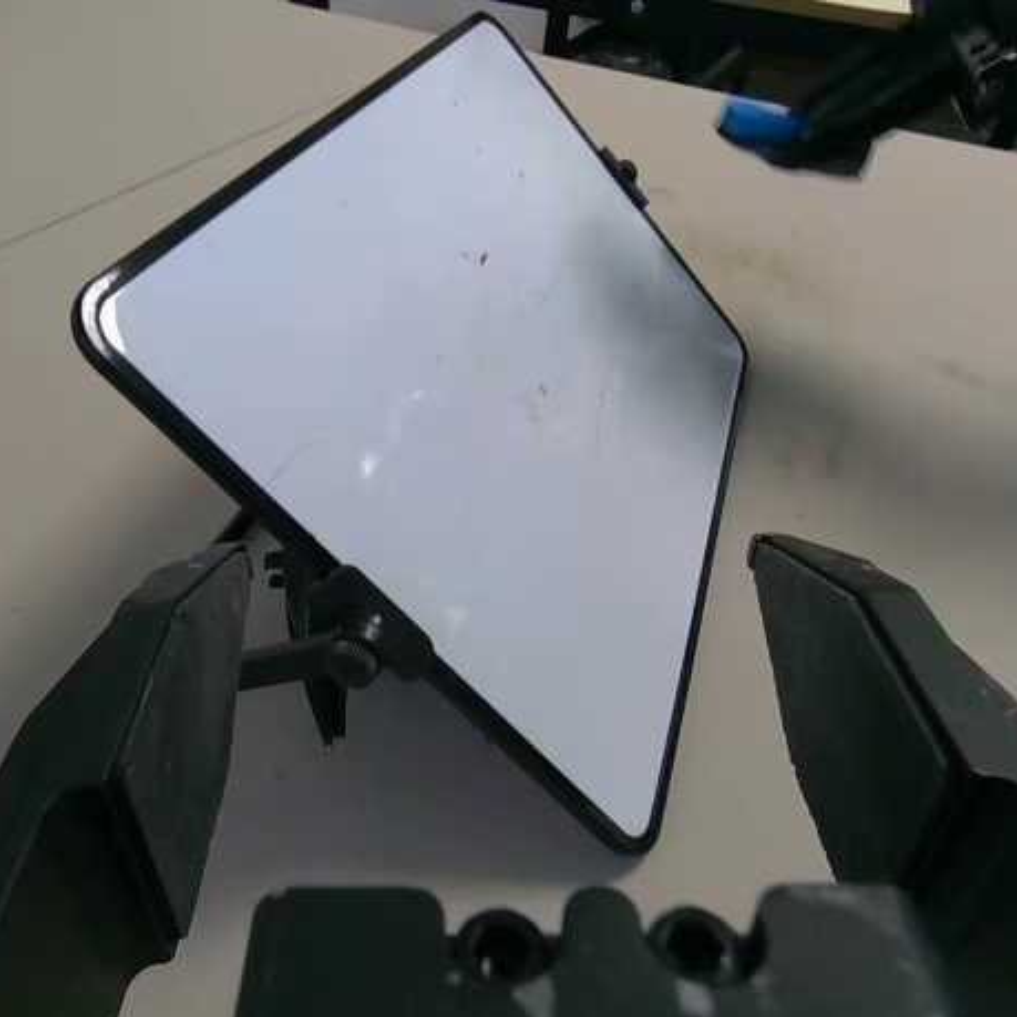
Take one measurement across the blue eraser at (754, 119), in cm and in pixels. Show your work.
Physical size ≈ 3.0 cm
Endpoints: (721, 119), (803, 119)
Size in the image = 803 - 721 = 82 px
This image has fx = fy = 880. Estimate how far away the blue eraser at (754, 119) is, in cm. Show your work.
Depth = focal length * physical size / size in the image = 880 * 3.0 / 82 = 32.2 cm
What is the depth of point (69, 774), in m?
0.073
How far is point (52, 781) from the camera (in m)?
0.073
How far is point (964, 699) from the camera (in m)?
0.081
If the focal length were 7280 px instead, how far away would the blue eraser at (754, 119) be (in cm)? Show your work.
Depth = focal length * physical size / size in the image = 7280 * 3.0 / 82 = 266.3 cm
